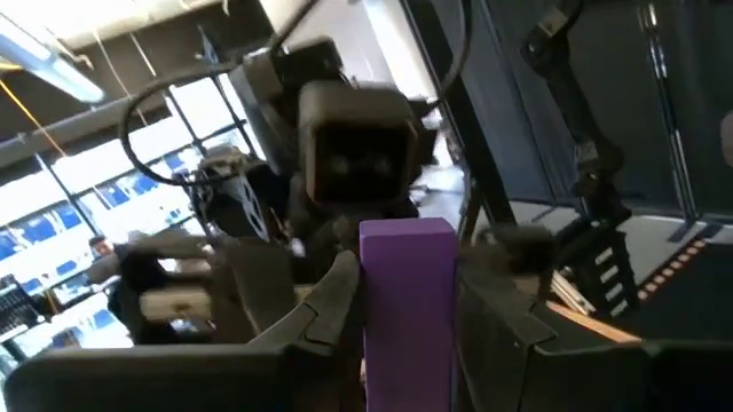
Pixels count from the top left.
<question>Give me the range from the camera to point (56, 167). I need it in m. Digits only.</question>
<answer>3.49</answer>
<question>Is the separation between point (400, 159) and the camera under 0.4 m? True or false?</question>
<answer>True.</answer>
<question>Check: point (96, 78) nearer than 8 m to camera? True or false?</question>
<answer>True.</answer>
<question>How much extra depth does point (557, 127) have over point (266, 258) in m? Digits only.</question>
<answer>2.19</answer>
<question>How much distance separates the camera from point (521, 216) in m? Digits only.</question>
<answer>2.76</answer>
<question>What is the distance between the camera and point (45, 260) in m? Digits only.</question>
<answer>3.44</answer>
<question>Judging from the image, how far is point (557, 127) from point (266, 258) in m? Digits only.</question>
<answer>2.56</answer>
